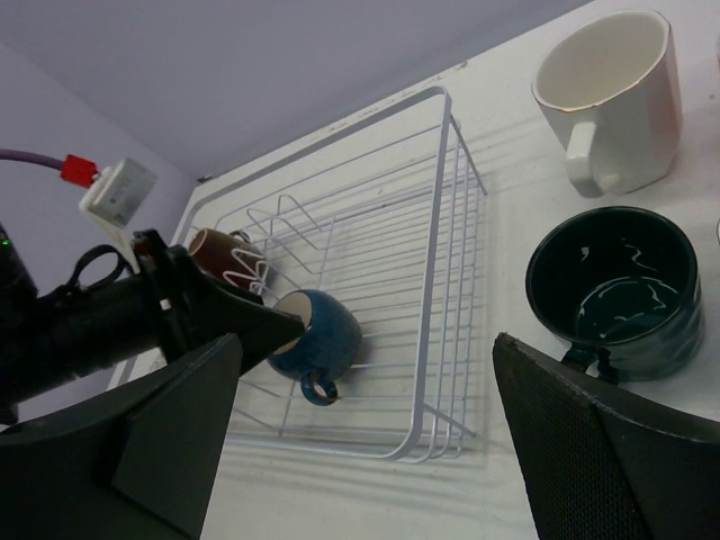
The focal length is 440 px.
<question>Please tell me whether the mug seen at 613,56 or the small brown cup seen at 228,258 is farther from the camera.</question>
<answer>The small brown cup.</answer>
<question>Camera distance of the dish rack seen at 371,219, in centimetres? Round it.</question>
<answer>54 cm.</answer>
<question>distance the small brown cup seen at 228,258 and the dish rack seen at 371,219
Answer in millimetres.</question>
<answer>183 mm.</answer>
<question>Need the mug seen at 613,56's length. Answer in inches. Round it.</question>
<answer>5 in.</answer>
